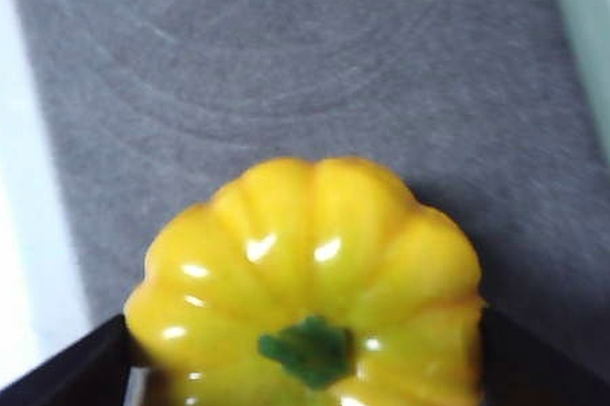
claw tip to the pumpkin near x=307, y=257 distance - 23 millimeters.
